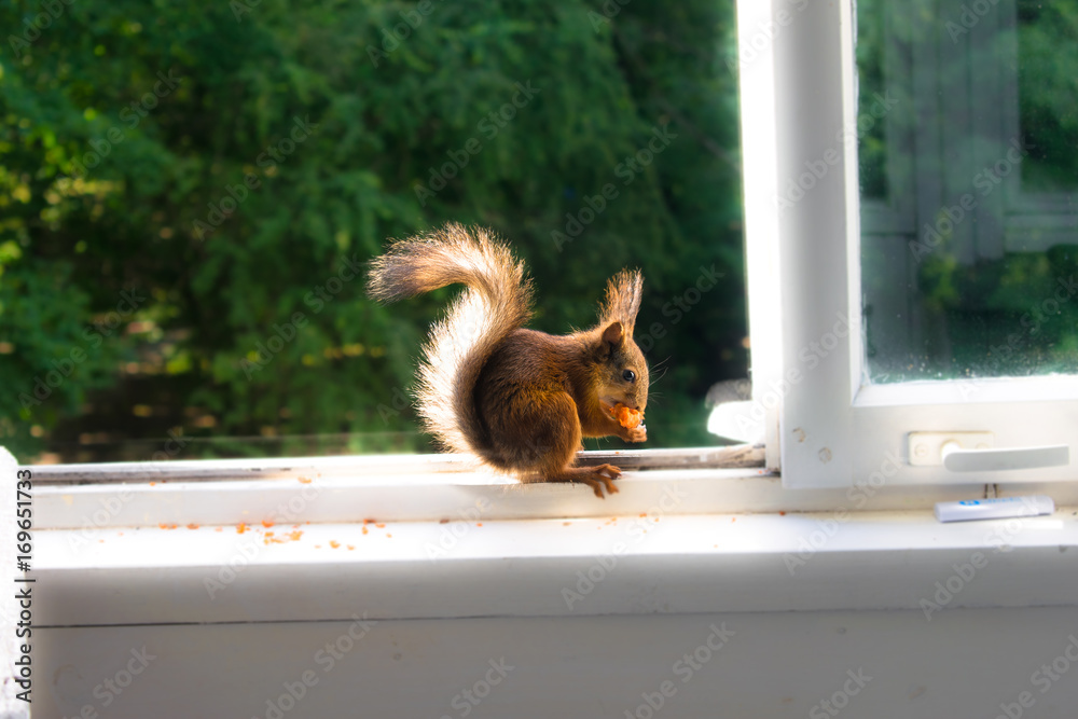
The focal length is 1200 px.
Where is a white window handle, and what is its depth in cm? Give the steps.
Location: (1004, 458)
Edges: (943, 459), (1069, 457)
Apparent size = √((1069 - 943)² + (459 - 457)²) = 126 px
True size ≈ 10.4 cm
Distance from the camera = focal length × true size / apparent size = 1200 × 10.4 / 126 = 99.0 cm
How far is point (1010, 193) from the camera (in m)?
1.034
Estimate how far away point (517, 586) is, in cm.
94.0
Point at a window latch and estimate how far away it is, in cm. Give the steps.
Location: (980, 452)
Edges: (909, 447), (1068, 458)
Apparent size = √((1068 - 909)² + (458 - 447)²) = 159 px
True size ≈ 13.2 cm
Distance from the camera = focal length × true size / apparent size = 1200 × 13.2 / 159 = 99.6 cm
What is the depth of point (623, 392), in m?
1.048
